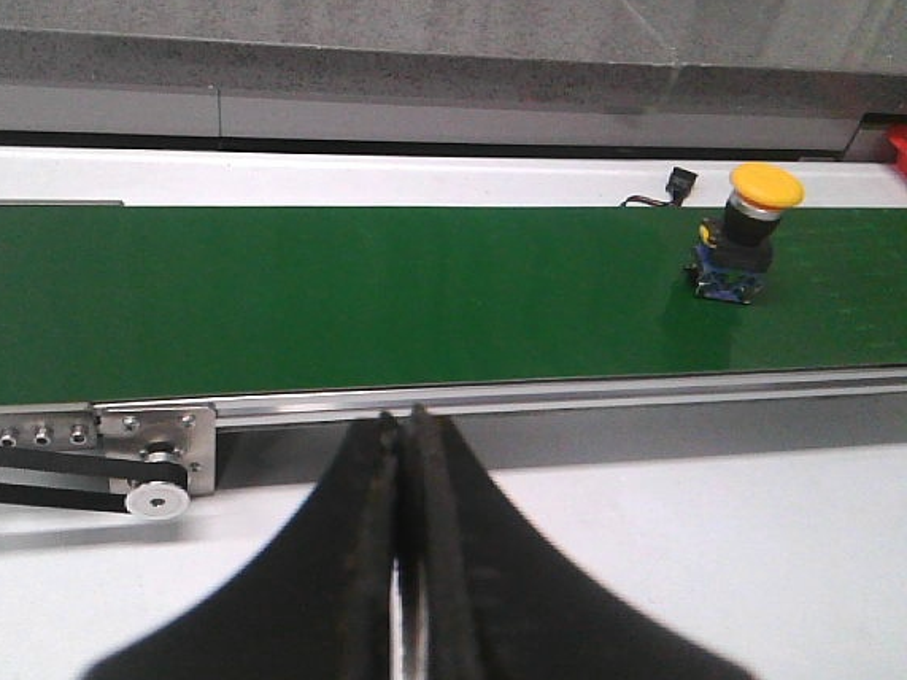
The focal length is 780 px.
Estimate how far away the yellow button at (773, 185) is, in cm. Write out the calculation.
Actual size ≈ 3.8 cm
Endpoints: (733, 185), (801, 185)
Size in pixels = 801 − 733 = 68 px
Depth = focal length × actual size ÷ size in pixels = 780 × 3.8 ÷ 68 = 43.6 cm
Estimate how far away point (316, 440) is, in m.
0.43
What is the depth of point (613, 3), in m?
0.74
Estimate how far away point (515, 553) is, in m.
0.08
